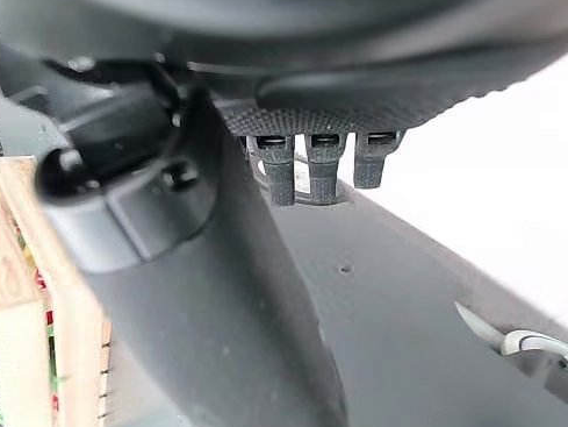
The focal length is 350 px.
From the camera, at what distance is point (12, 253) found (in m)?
0.48

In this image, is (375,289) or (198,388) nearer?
(198,388)

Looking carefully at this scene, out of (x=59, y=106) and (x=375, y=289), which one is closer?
(x=59, y=106)

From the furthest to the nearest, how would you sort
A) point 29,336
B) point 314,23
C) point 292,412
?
point 29,336 → point 292,412 → point 314,23

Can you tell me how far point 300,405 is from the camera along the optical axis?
0.241 feet

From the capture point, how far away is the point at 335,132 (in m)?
0.08

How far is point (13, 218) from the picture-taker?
53.7cm

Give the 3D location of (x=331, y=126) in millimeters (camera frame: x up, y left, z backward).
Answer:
(19, -10, -79)

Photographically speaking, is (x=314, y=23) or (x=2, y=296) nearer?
(x=314, y=23)

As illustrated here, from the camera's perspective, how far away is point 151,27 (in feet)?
0.15

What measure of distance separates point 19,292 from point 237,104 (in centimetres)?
51.0

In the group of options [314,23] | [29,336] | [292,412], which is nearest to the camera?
[314,23]

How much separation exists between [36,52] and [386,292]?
44.5 centimetres

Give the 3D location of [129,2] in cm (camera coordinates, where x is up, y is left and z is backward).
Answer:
(2.5, 1.8, -4.4)

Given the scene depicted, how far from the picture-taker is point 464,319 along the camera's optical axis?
0.44 m

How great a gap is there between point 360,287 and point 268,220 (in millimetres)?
396

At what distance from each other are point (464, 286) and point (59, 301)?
552 millimetres

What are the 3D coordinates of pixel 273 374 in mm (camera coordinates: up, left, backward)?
(-32, 2, -67)

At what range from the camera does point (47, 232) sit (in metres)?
0.52

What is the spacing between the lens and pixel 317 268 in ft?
1.48

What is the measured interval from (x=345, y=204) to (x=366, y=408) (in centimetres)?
40.0

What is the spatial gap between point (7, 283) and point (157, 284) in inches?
20.36

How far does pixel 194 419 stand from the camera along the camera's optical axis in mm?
69
